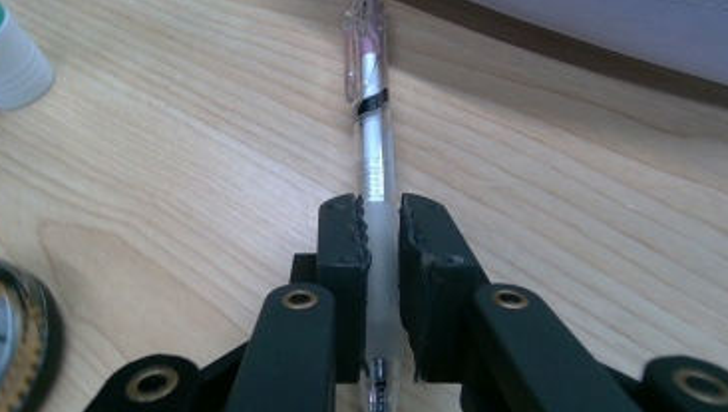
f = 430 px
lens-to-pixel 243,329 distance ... 10.7 cm
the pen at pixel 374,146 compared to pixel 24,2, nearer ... the pen at pixel 374,146
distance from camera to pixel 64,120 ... 14.2 cm
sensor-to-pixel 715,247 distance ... 11.8 cm
